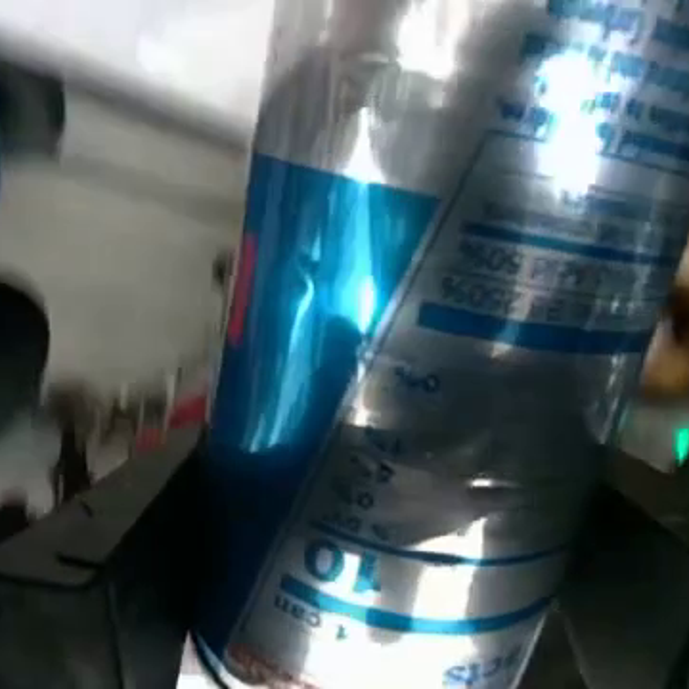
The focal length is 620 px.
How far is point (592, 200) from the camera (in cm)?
6.6
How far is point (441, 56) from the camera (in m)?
0.06
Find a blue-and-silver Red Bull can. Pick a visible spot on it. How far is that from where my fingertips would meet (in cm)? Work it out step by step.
Where the fingertips would meet: pixel (376, 450), depth ≈ 10.9 cm
Blue-and-silver Red Bull can: pixel (492, 131), depth ≈ 6.3 cm
Ahead = object depth − fingertip depth = 6.3 − 10.9 = -4.6 cm
Right of the fingertips ≈ 0.8 cm
Down from the fingertips ≈ -4.0 cm
Total distance = √(ahead² + right² + down²) = √((-4.6)² + 0.8² + (-4.0)²) = 6.1 cm
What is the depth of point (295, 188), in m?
0.07
